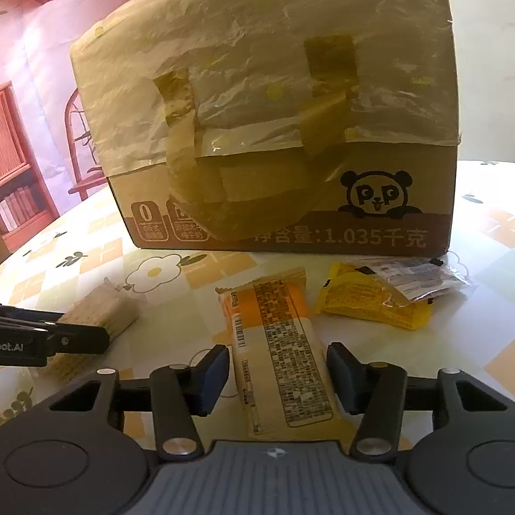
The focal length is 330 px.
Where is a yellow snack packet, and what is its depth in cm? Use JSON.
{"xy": [284, 387], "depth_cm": 11.6}
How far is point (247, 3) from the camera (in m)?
0.15
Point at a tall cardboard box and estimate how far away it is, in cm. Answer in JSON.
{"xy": [255, 114], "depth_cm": 19.2}
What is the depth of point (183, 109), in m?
0.20
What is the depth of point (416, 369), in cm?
14.8
